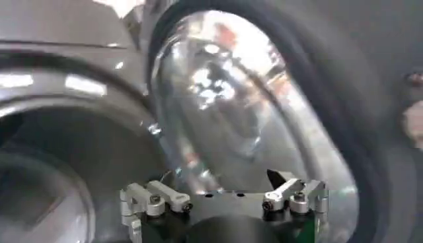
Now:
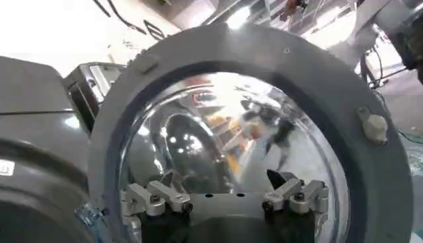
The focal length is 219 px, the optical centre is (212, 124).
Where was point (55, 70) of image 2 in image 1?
[114, 11]
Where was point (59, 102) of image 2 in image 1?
[123, 39]
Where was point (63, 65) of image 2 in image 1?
hidden
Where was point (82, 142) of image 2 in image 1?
[144, 76]
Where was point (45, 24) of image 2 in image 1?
out of view
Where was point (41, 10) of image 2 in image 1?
out of view
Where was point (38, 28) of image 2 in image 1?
out of view
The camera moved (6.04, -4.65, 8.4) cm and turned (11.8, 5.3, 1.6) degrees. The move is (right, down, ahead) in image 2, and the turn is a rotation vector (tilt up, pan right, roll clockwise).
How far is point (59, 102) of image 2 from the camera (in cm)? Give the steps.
Match in image 1: (123, 39)
Lens distortion: small
Corrected for the turn = (123, 39) rotated by (-11.8, -5.3, -1.6) degrees = (102, 88)
Shift in x = 102 - 59 = 43 px
Pixels from centre = 102 - 212 = -110 px
Depth = (focal length · move right - pixels from centre · move ahead) / shift = (219 · 6.04 - (-110) · 8.4) / 43 = (1322.76 - (-924)) / 43 = 2246.76 / 43 = 52.3 cm
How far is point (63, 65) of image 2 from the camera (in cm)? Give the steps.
Match in image 1: hidden, so can't triangulate
Depth by eye ≈ 147.7 cm
